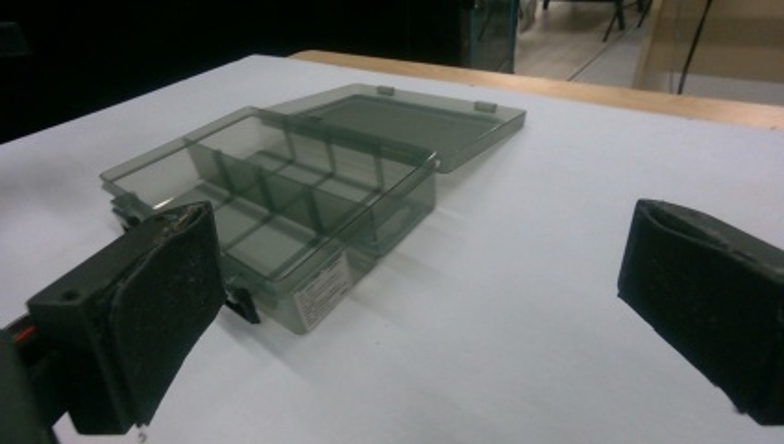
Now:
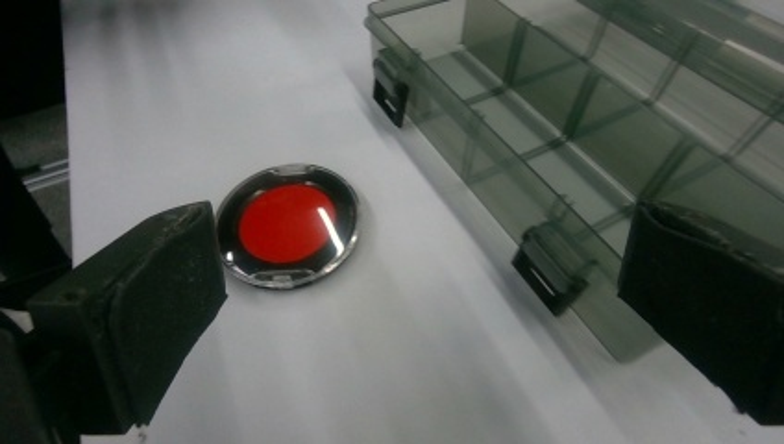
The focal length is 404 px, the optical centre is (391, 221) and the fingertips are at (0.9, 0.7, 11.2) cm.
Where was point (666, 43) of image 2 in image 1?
[318, 134]
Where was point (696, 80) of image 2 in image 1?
[341, 148]
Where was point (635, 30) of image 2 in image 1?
[303, 133]
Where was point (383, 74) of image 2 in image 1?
[119, 216]
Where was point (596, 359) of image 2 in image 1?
[286, 340]
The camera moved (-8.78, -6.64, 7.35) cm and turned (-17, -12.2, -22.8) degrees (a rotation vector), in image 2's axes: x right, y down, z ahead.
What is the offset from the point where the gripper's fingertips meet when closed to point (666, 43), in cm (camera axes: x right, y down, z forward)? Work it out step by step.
In image 1: (318, 134)
Lens distortion: small
Without the rotation = (318, 134) rotated by (17, 12.2, 22.8) degrees = (469, -8)
Parallax in x = 469 - 666 = -197 px
Pixels from centre = 469 - 391 = 78 px
Depth = (focal length · move right - pixels from centre · move ahead) / parallax = (404 · (-8.78) - 78 · 7.35) / (-197) = (-3547.12 - 573.3) / (-197) = -4120.42 / (-197) = 20.9 cm
Right of the camera ≈ 14.4 cm
Down from the camera ≈ -9.3 cm
Offset = (right, down, depth) - fingertips = (14.4, -9.3, 20.9) - (0.9, 0.7, 11.2) = (13.5, -10.0, 9.7) cm
Is that point where the fingertips would close? no
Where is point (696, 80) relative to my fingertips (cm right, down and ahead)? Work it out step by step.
In image 1: (341, 148)
Lens distortion: small
Without the rotation = (341, 148) rotated by (17, 12.2, 22.8) degrees = (487, 17)
Parallax in x = 487 - 696 = -209 px
Pixels from centre = 487 - 391 = 96 px
Depth = (focal length · move right - pixels from centre · move ahead) / parallax = (404 · (-8.78) - 96 · 7.35) / (-209) = (-3547.12 - 705.6) / (-209) = -4252.72 / (-209) = 20.3 cm
Right of the camera ≈ 15.5 cm
Down from the camera ≈ -7.2 cm
Offset = (right, down, depth) - fingertips = (15.5, -7.2, 20.3) - (0.9, 0.7, 11.2) = (14.6, -7.9, 9.1) cm
Is that point where the fingertips would close? no
